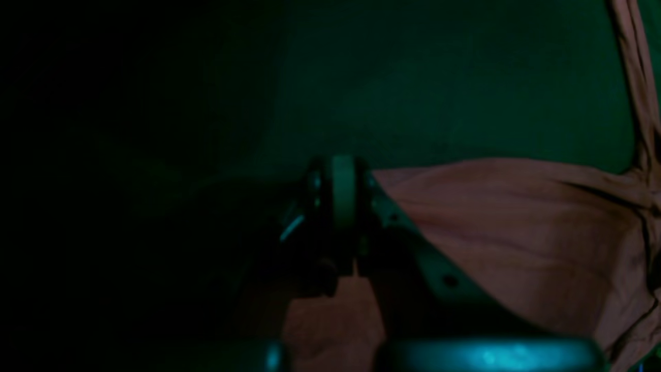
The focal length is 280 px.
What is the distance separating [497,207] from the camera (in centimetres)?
26.5

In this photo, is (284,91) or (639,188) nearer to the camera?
(284,91)

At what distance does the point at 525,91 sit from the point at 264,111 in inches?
9.76

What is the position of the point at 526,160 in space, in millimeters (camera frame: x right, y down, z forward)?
(187, -28, 272)

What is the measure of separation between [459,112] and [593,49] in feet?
0.650

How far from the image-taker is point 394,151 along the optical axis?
0.745 feet

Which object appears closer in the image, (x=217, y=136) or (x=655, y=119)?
(x=217, y=136)

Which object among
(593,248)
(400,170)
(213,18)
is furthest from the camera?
(593,248)

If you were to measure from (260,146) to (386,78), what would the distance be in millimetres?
111

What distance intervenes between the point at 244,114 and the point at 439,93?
0.159m

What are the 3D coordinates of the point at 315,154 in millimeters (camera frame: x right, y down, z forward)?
(-14, -25, 206)

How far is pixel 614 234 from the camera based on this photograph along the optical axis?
31.9 centimetres

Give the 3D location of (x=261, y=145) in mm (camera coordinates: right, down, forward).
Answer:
(-51, -30, 192)

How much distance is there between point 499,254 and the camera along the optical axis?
0.878ft

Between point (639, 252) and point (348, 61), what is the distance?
0.419m

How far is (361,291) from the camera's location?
0.717 ft

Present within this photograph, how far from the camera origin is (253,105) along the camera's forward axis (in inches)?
7.44

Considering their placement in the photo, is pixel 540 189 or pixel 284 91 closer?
pixel 284 91

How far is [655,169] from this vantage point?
34.2cm

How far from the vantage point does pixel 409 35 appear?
0.223 meters

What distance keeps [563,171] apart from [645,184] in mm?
147

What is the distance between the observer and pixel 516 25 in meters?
0.260

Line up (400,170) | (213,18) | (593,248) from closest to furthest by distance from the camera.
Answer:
(213,18) < (400,170) < (593,248)
